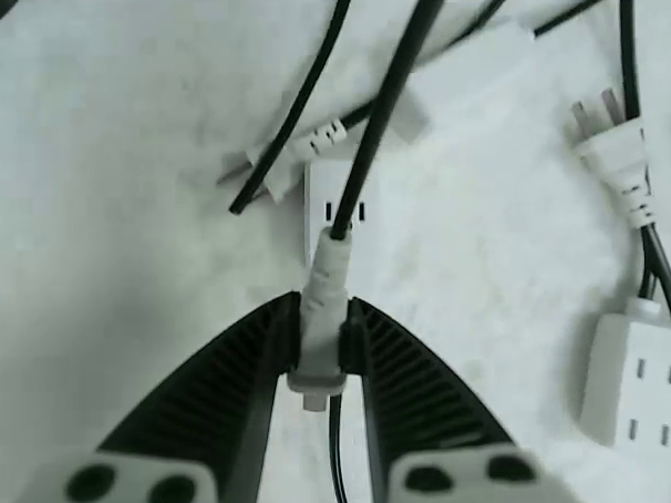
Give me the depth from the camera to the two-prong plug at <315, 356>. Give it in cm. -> Approximately 12.4 cm.
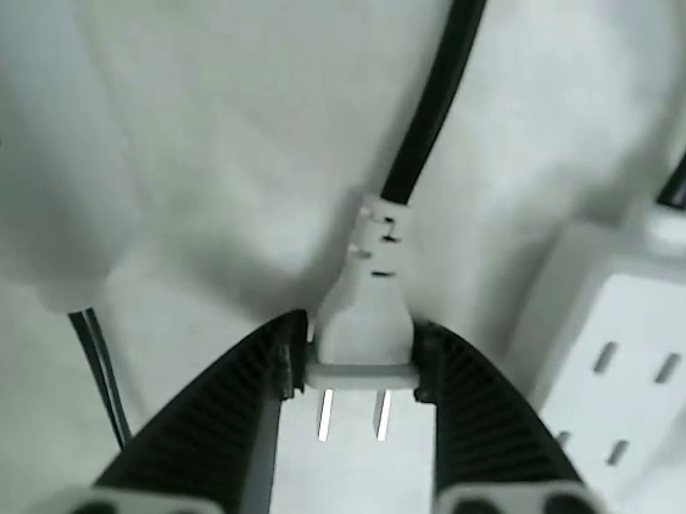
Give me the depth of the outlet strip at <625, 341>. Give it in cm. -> Approximately 10.0 cm.
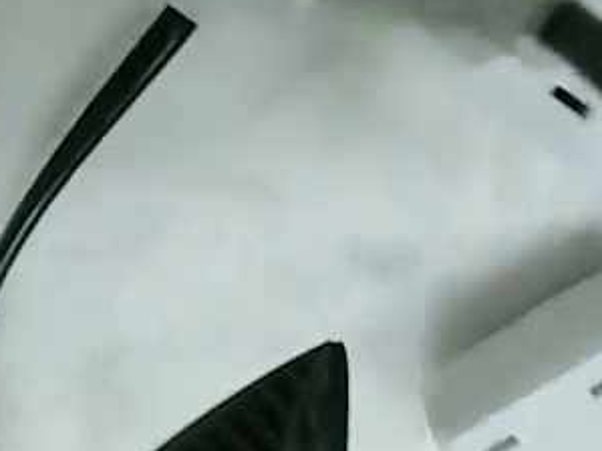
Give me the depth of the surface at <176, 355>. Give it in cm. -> Approximately 17.3 cm.
